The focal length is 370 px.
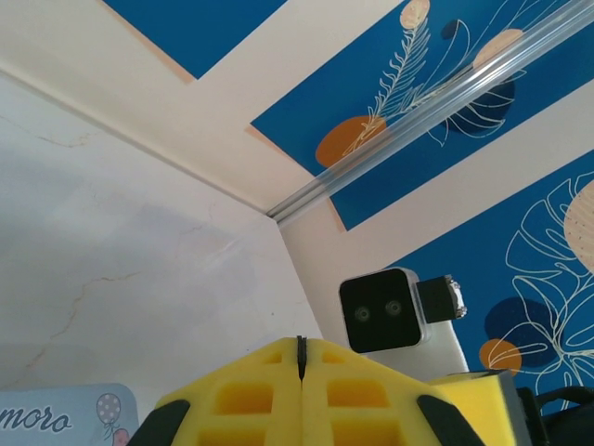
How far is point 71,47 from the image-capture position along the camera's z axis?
1.381 feet

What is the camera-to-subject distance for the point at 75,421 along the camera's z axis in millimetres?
195

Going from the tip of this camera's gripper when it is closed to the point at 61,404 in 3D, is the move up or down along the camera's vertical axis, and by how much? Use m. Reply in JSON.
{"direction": "down", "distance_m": 0.064}

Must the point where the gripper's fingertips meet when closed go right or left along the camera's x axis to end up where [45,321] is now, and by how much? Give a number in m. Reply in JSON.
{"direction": "left", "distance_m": 0.202}

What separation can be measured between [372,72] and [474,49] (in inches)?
8.52

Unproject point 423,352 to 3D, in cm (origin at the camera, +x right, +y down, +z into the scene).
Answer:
(6.4, 6.7, 18.4)

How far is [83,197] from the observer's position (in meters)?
0.393

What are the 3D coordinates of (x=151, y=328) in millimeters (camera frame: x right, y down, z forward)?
(-150, 110, 372)

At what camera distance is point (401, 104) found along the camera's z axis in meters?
0.735

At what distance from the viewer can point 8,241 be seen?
0.977 ft

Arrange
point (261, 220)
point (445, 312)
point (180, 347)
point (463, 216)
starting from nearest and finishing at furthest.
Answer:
point (445, 312) < point (180, 347) < point (463, 216) < point (261, 220)

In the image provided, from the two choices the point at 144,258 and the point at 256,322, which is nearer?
the point at 144,258

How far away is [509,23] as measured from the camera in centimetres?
65.6

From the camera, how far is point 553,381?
1.824ft

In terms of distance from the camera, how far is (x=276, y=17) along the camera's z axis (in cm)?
49.0

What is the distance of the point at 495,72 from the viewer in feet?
2.353

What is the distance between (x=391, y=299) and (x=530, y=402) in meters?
0.073

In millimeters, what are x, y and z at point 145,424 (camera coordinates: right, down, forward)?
(-24, 32, 57)

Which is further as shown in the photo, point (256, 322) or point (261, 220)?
point (261, 220)

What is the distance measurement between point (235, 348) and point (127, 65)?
38.8cm

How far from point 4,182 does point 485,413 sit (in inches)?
15.61

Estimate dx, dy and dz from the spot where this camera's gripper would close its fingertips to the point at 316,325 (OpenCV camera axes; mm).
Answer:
(35, 169, 618)

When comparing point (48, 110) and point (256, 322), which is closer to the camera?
point (48, 110)

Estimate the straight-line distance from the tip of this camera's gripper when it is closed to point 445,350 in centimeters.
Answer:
11.8

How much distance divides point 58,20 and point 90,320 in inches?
12.79

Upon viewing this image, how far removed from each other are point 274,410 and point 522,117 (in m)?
0.795

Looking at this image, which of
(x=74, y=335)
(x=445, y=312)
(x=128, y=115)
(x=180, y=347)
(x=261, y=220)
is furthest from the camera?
(x=261, y=220)
